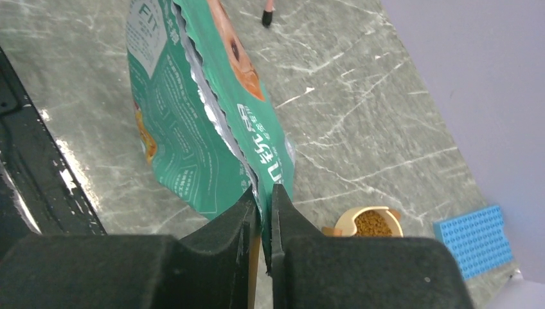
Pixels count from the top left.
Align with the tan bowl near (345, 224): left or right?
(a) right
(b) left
(a) right
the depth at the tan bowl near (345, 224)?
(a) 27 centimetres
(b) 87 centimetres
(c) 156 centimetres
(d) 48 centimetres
(d) 48 centimetres
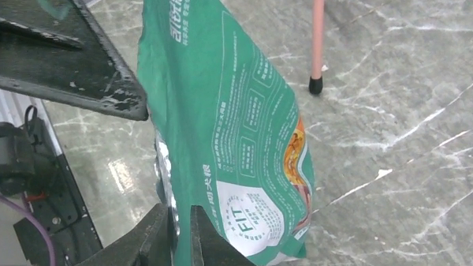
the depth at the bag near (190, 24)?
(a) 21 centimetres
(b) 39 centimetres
(a) 21 centimetres
